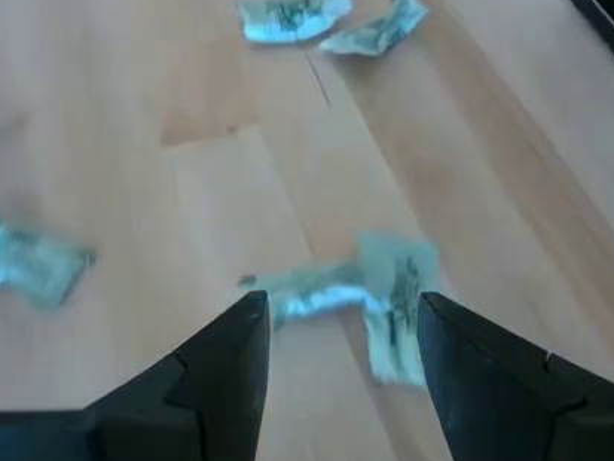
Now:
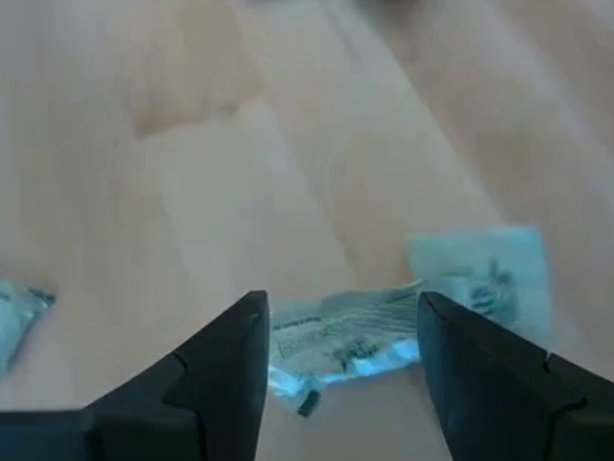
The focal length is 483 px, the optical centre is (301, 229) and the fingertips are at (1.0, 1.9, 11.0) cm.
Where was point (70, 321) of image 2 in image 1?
[108, 275]
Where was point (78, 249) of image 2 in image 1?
[115, 223]
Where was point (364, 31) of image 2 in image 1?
[336, 82]
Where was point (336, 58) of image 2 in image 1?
[314, 100]
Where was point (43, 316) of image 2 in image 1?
[86, 269]
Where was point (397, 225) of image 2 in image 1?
[346, 225]
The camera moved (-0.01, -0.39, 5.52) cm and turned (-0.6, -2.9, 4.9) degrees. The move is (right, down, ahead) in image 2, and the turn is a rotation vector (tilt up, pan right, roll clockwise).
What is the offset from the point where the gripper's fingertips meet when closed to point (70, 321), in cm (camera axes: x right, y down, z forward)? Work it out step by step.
Same point in image 1: (108, 275)
Lens distortion: small
With the camera's turn undone = (108, 275) rotated by (0.6, 2.9, -4.9) degrees = (140, 284)
Parallax in x = 140 - 70 = 70 px
Pixels from centre = 140 - 301 = -161 px
Depth = (focal length * move right - pixels from centre * move ahead) / parallax = (483 * (-0.01) - (-161) * 5.52) / 70 = (-4.83 - (-888.72)) / 70 = 883.89 / 70 = 12.6 cm
Right of the camera = (x - centre x) * depth / focal length = (70 - 301) * 12.6 / 483 = -6.0 cm
Down from the camera = (y - centre y) * depth / focal length = (321 - 229) * 12.6 / 483 = 2.4 cm
From the fingertips = (right, down, depth) - fingertips = (-6.0, 2.4, 12.6) - (1.0, 1.9, 11.0) = (-7.0, 0.5, 1.6) cm
Between the fingers? no
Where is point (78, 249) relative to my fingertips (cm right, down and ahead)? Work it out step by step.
Same point in image 1: (115, 223)
Lens distortion: small
With the camera's turn undone = (115, 223) rotated by (0.6, 2.9, -4.9) degrees = (142, 233)
Parallax in x = 142 - 78 = 64 px
Pixels from centre = 142 - 301 = -159 px
Depth = (focal length * move right - pixels from centre * move ahead) / parallax = (483 * (-0.01) - (-159) * 5.52) / 64 = (-4.83 - (-877.68)) / 64 = 872.85 / 64 = 13.6 cm
Right of the camera = (x - centre x) * depth / focal length = (78 - 301) * 13.6 / 483 = -6.3 cm
Down from the camera = (y - centre y) * depth / focal length = (249 - 229) * 13.6 / 483 = 0.6 cm
From the fingertips = (right, down, depth) - fingertips = (-6.3, 0.6, 13.6) - (1.0, 1.9, 11.0) = (-7.3, -1.3, 2.6) cm
Between the fingers? no
